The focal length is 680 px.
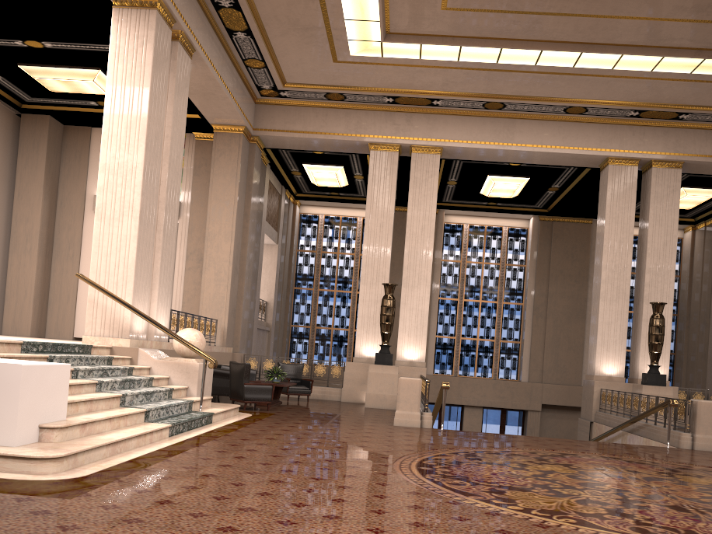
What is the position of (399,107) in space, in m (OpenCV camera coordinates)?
(1.05, -3.83, 17.11)

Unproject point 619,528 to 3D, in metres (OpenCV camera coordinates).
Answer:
(1.89, 1.86, 4.71)

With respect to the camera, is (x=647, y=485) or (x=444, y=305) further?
(x=444, y=305)

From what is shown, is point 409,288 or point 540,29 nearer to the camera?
point 540,29

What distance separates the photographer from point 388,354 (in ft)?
49.4

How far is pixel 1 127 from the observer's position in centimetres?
1672

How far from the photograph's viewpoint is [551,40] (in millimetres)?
13641

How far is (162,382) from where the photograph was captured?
32.9 ft

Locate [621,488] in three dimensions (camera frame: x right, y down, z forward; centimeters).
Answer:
(259, 215, 645)

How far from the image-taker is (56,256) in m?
17.4

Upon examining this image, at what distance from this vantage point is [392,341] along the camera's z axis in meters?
23.2

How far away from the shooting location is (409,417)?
11086 mm

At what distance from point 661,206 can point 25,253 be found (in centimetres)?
1532

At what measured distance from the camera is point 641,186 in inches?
683

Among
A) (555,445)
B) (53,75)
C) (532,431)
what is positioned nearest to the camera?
(555,445)

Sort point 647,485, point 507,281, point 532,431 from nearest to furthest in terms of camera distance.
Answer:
1. point 647,485
2. point 532,431
3. point 507,281

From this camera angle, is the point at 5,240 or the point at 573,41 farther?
the point at 5,240

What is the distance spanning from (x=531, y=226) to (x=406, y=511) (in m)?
20.0

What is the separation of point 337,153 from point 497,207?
23.0 ft

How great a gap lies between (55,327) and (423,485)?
1389 cm

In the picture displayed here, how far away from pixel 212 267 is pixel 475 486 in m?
11.5

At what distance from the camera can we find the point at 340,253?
2439cm

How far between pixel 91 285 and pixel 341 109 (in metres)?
9.09
